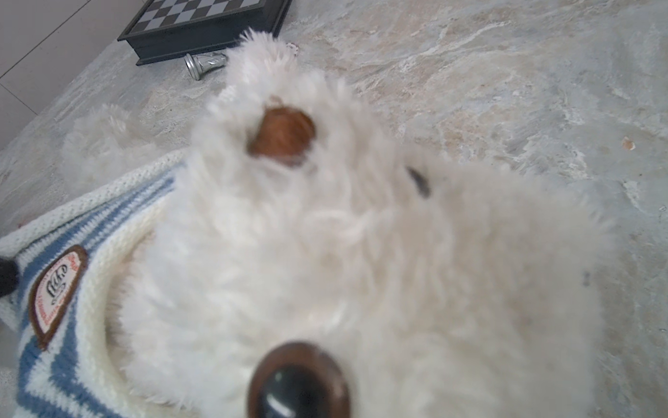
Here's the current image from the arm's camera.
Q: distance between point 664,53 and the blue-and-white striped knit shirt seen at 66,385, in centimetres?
My estimate is 44cm.

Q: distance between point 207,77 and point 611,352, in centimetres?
My estimate is 50cm.

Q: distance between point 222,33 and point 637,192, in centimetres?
My estimate is 50cm.

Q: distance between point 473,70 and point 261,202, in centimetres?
My estimate is 32cm.

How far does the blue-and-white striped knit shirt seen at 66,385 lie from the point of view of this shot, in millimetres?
The blue-and-white striped knit shirt seen at 66,385 sits about 116mm away.

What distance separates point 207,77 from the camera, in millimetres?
Depth: 462mm.

